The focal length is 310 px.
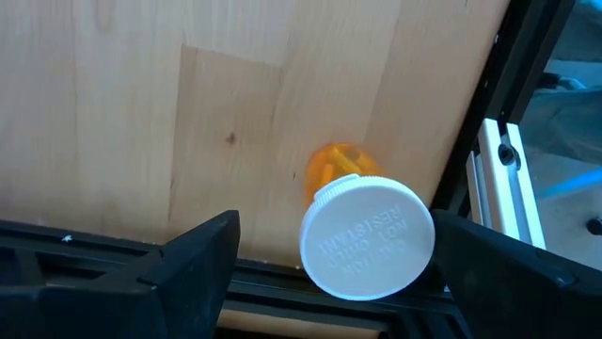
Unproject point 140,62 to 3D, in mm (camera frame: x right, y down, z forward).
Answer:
(-77, -51, 142)

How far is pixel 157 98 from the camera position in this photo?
0.148 metres

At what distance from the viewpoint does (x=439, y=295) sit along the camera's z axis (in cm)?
18.0

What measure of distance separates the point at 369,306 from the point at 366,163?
0.081 meters

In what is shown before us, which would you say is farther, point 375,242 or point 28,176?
point 28,176

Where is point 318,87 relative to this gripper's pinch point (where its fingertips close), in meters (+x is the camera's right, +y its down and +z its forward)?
(-0.003, -0.061, 0.040)

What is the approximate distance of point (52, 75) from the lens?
0.142 metres

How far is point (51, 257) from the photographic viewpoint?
15.3cm

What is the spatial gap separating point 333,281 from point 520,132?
0.141 meters

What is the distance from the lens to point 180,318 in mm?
68

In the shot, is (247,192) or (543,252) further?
(247,192)

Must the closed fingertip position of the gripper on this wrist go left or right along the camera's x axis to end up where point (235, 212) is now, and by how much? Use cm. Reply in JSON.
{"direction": "left", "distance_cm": 3.3}

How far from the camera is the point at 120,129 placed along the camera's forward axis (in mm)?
152

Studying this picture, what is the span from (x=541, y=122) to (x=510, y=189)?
57 millimetres

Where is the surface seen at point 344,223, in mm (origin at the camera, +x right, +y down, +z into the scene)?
(13, 16, 96)

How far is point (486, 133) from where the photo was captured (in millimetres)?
151

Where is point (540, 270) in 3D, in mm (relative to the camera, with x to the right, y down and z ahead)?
(49, 21, 63)

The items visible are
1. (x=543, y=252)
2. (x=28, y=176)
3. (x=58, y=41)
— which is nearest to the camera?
(x=543, y=252)

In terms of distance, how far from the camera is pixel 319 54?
0.144 meters

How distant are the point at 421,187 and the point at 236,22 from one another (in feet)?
0.422

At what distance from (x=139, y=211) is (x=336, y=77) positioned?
0.422 ft

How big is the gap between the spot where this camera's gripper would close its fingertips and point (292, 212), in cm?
6.5

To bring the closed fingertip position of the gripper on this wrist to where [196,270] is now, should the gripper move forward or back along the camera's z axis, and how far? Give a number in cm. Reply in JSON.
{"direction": "back", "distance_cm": 3.6}

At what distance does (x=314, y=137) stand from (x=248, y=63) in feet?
0.159

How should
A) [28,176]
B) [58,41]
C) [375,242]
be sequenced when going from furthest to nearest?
[28,176] > [58,41] > [375,242]

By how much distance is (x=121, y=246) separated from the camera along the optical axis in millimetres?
167

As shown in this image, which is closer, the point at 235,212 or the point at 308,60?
the point at 235,212
